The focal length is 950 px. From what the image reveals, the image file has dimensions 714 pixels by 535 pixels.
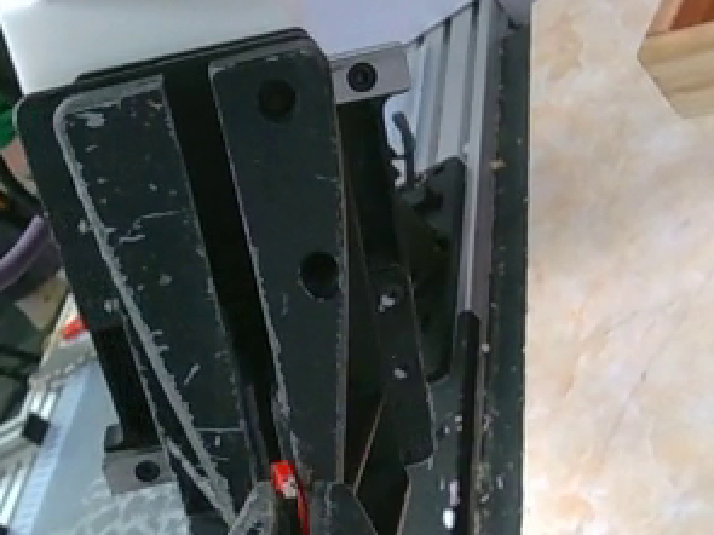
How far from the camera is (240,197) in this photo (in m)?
0.174

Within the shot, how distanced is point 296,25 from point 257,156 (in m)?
0.033

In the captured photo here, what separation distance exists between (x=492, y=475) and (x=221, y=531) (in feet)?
1.109

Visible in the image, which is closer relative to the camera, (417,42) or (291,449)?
(291,449)

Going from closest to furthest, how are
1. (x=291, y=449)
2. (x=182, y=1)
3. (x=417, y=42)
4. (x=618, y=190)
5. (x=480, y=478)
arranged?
(x=291, y=449) → (x=182, y=1) → (x=480, y=478) → (x=618, y=190) → (x=417, y=42)

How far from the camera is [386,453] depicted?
0.205m

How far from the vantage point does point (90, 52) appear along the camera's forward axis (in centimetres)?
18.7

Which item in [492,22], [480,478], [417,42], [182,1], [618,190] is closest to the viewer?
[182,1]

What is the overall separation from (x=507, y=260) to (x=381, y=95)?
421mm

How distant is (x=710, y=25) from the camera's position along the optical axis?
516 mm

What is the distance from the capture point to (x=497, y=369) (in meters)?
0.556

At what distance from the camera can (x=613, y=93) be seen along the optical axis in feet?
2.080

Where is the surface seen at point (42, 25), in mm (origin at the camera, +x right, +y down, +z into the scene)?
(-61, -46, 187)

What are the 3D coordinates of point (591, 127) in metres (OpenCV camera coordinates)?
(0.151, -0.089, 0.628)

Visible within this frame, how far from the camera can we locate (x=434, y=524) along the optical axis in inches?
19.66

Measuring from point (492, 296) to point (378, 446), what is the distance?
406 mm

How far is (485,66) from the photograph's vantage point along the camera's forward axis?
0.773 m

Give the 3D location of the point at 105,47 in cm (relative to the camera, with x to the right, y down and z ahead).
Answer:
(-4.9, -4.2, 18.7)

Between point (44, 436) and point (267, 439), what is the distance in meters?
0.818

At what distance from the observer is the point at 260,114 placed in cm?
17.5

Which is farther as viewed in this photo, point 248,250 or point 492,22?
point 492,22

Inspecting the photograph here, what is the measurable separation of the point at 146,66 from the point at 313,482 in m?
0.085

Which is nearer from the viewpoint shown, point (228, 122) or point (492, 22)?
point (228, 122)
